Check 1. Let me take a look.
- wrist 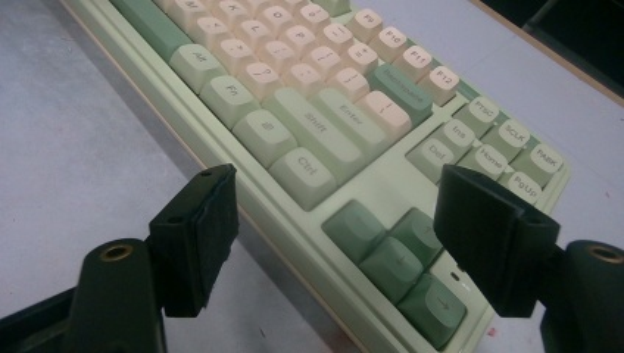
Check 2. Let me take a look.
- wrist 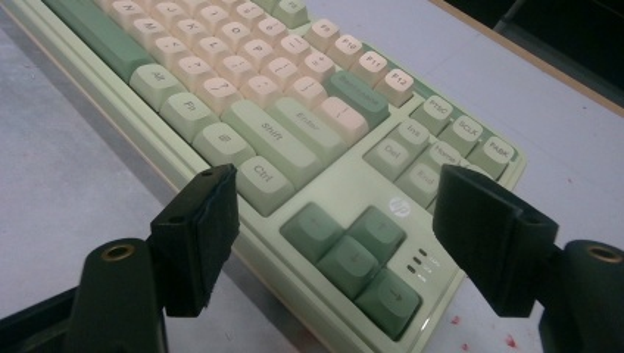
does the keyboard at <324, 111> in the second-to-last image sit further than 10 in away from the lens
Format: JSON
{"value": false}
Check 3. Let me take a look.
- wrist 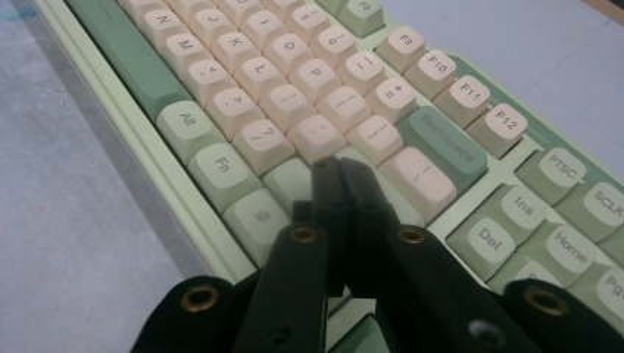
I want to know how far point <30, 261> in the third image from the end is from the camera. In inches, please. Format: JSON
{"value_in": 4.1}
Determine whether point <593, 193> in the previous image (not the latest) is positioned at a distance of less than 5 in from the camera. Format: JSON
{"value": false}
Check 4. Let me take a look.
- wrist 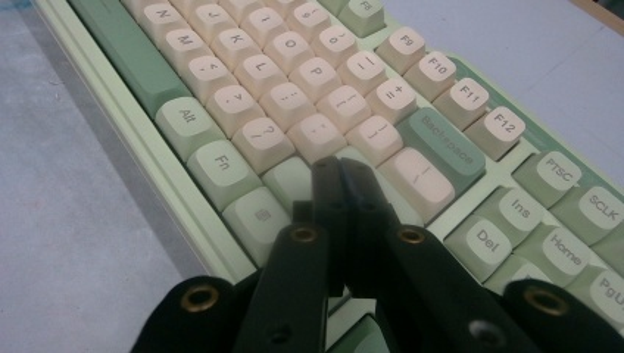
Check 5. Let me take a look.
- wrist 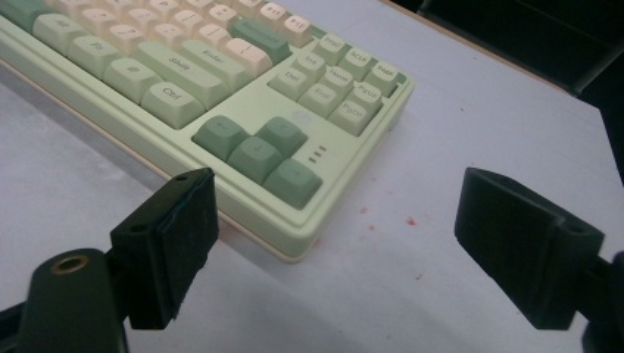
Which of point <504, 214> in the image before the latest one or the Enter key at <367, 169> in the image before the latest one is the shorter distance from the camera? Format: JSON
{"value": "Enter key at <367, 169> in the image before the latest one"}
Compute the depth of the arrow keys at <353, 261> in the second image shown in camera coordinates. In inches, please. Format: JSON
{"value_in": 4.6}
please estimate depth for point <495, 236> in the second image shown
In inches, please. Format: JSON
{"value_in": 2.9}
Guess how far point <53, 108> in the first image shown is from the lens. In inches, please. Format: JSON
{"value_in": 5.4}
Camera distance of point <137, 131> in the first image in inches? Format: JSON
{"value_in": 5.7}
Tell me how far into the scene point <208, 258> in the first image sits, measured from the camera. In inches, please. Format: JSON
{"value_in": 2.9}
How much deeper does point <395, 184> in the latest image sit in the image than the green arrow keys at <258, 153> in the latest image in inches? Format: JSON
{"value_in": 2.2}
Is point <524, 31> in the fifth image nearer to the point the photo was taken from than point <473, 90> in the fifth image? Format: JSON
{"value": false}
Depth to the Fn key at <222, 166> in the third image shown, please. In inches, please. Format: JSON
{"value_in": 4.3}
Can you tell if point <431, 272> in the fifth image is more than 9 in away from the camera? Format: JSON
{"value": false}
